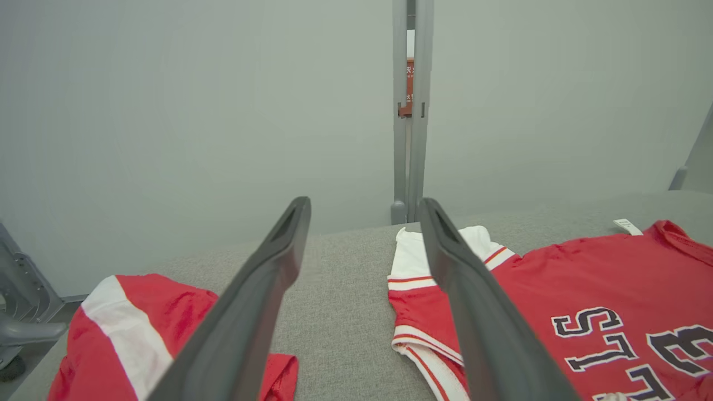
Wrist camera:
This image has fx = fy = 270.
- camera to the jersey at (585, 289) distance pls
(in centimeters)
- 27.7 cm.
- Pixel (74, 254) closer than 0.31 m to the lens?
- No.
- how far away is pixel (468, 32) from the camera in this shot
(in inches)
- 23.0 in.
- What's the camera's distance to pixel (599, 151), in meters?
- 0.768 m.
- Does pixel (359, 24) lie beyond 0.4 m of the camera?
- Yes.
